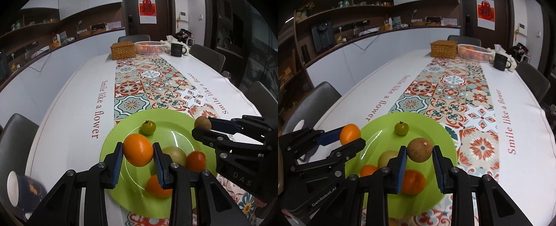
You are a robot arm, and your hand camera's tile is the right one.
Q1. Say whether the point at (420, 147) sits closer to the lens than the point at (378, 74) does. Yes or no?
A1. Yes

Q2. The point at (485, 132) to the round brown fruit @ (419, 149), how far? A rough figure will do.
A2. 193 millimeters

Q3. please estimate depth for the point at (403, 106)
A rough figure will do.
A3. 310 millimeters

Q4. what is distance of the point at (484, 187) to the camera
A rough figure will do.
A4. 47 millimeters

Q5. Depth of the round brown fruit @ (419, 149) from the viewer? A rough figure will do.
A5. 101 millimeters

Q6. In this picture, how far from the camera is the point at (447, 93)? A rough figure will do.
A6. 337 millimeters

Q7. From where this photo was taken, how far away is the point at (462, 158)? A rough figure will do.
A7. 183 millimeters

Q8. The point at (485, 132) — depth? A rough figure will do.
A8. 217 millimeters

